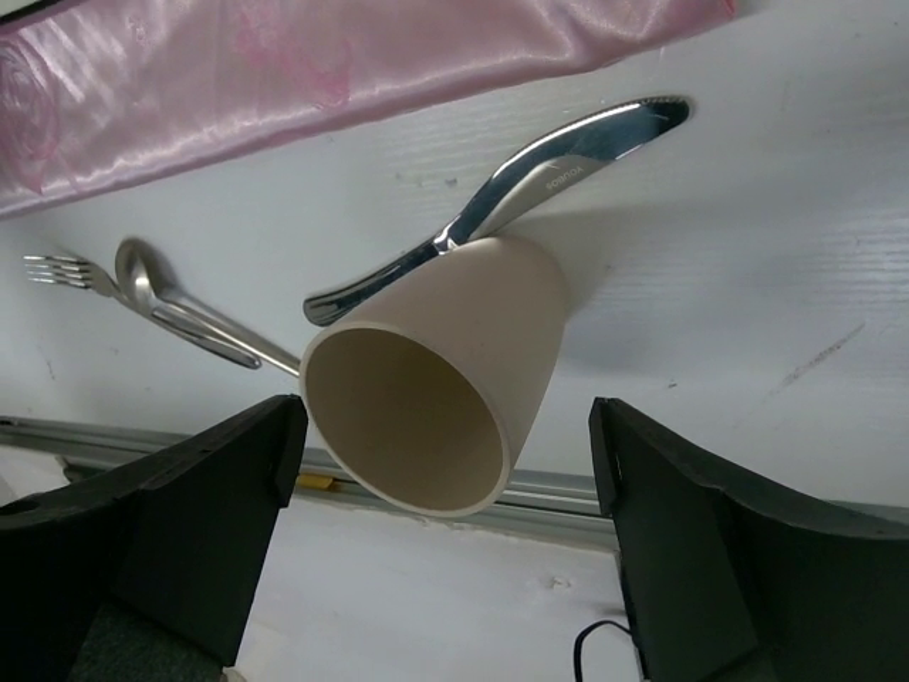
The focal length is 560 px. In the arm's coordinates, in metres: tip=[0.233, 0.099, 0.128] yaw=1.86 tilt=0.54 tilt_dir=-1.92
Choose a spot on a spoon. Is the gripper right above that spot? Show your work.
Spoon: at (158, 290)
Where the gripper would land: (485, 360)
Gap right in the image ≈ -0.282 m
Gap up in the image ≈ -0.077 m, ignoring height (the point only appears above the landing spot because of the viewpoint)
Image right, in the arm's axes = (cos(yaw), sin(yaw)) = (cos(1.86), sin(1.86)) = (-0.285, 0.958)
Image up, in the arm's axes = (-sin(yaw), cos(yaw)) = (-0.958, -0.285)
Move = gap right · image right + gap up · image up = -0.282 · (-0.285, 0.958) + (-0.077) · (-0.958, -0.285) = (0.154, -0.248) m
New position = tip + move = (0.233, 0.099) + (0.154, -0.248) = (0.387, -0.149) m
Length of the move = √(0.154² + (-0.248)²) = 0.292 m
Lined up (within 0.02 m)? 0.292 ≥ 0.02, so no
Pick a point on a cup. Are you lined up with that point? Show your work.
Cup: at (435, 377)
Where the gripper would land: (485, 360)
Gap right in the image ≈ -0.039 m
Gap up in the image ≈ -0.043 m
Image right, in the arm's axes = (cos(yaw), sin(yaw)) = (cos(1.86), sin(1.86)) = (-0.285, 0.958)
Image up, in the arm's axes = (-sin(yaw), cos(yaw)) = (-0.958, -0.285)
Move = gap right · image right + gap up · image up = -0.039 · (-0.285, 0.958) + (-0.043) · (-0.958, -0.285) = (0.052, -0.025) m
New position = tip + move = (0.233, 0.099) + (0.052, -0.025) = (0.285, 0.074) m
Length of the move = √(0.052² + (-0.025)²) = 0.058 m
Lined up (within 0.02 m)? 0.058 ≥ 0.02, so no
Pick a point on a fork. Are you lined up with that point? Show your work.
Fork: at (58, 270)
Where the gripper would land: (485, 360)
Gap right in the image ≈ -0.388 m
Gap up in the image ≈ -0.082 m, ignoring height (the point only appears above the landing spot because of the viewpoint)
Image right, in the arm's axes = (cos(yaw), sin(yaw)) = (cos(1.86), sin(1.86)) = (-0.285, 0.958)
Image up, in the arm's axes = (-sin(yaw), cos(yaw)) = (-0.958, -0.285)
Move = gap right · image right + gap up · image up = -0.388 · (-0.285, 0.958) + (-0.082) · (-0.958, -0.285) = (0.189, -0.348) m
New position = tip + move = (0.233, 0.099) + (0.189, -0.348) = (0.422, -0.249) m
Length of the move = √(0.189² + (-0.348)²) = 0.396 m
Lined up (within 0.02 m)? 0.396 ≥ 0.02, so no
